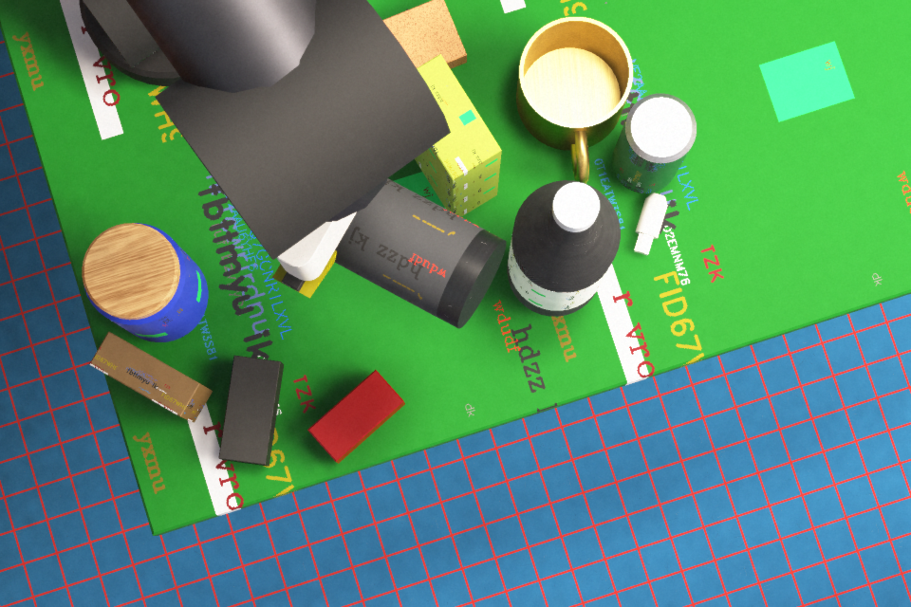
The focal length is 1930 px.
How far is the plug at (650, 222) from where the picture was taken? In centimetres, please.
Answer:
154 cm
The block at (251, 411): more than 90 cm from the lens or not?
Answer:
Yes
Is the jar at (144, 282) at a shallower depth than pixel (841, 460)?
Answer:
Yes
